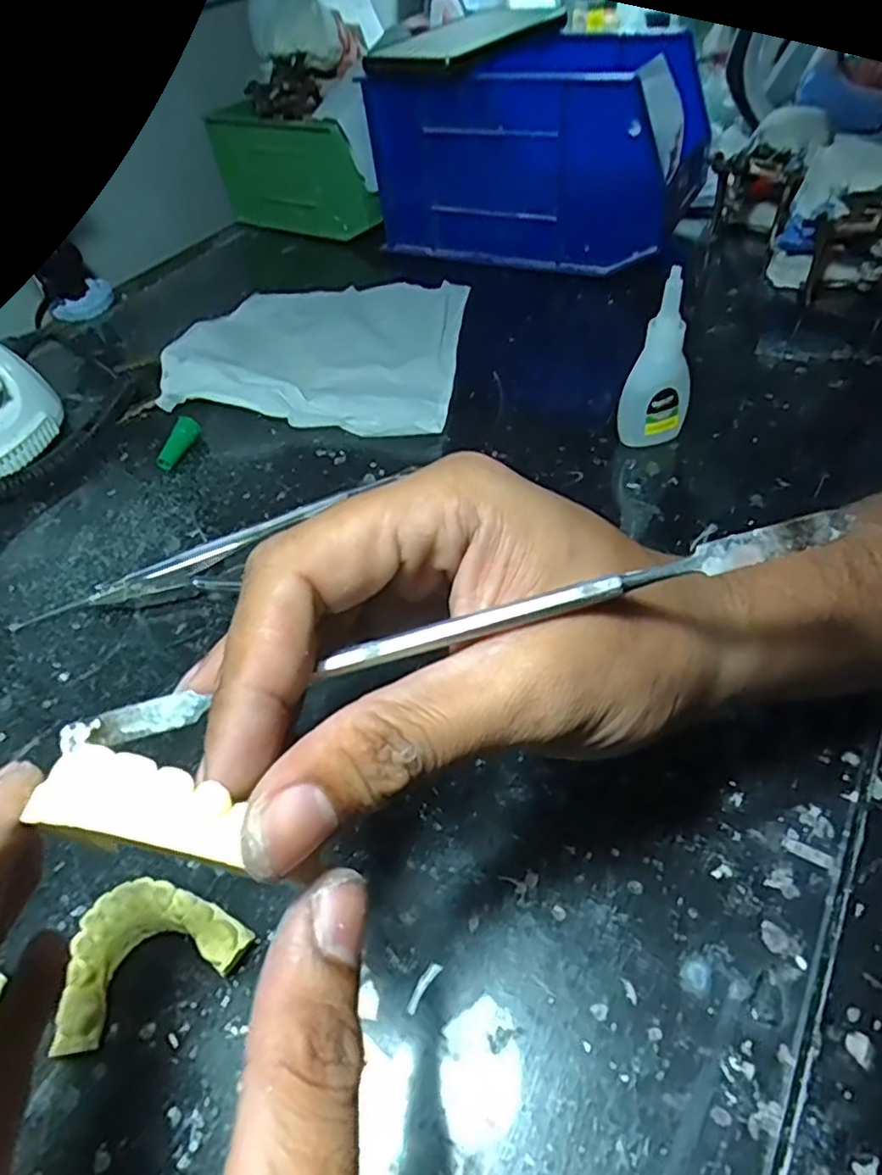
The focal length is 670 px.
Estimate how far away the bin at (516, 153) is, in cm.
49.3
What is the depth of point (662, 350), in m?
0.31
